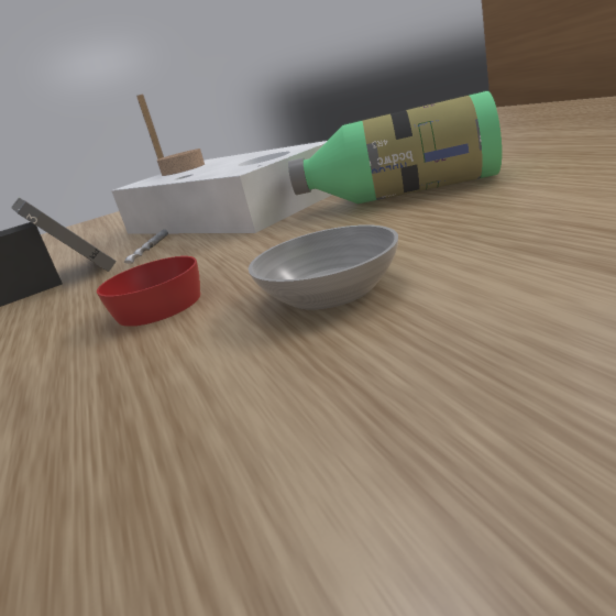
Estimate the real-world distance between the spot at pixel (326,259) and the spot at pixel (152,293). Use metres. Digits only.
0.102
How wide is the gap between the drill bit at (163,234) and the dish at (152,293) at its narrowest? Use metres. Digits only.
0.104
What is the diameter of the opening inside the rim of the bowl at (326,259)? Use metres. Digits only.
0.077
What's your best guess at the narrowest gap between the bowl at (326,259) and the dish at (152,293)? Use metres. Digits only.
0.044
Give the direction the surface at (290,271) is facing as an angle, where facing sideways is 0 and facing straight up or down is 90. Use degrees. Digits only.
41
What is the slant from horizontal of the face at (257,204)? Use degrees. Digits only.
90
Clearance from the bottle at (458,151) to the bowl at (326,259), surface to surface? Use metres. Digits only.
0.123
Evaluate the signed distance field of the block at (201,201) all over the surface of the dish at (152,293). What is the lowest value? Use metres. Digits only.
0.113
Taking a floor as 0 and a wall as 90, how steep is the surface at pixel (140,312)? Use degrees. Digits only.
77
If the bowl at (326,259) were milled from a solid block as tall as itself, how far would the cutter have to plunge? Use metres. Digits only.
0.020
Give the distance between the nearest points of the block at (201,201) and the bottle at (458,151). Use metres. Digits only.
0.005
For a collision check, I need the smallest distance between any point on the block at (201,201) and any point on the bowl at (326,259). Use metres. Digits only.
0.140
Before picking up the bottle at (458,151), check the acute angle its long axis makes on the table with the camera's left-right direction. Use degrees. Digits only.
5
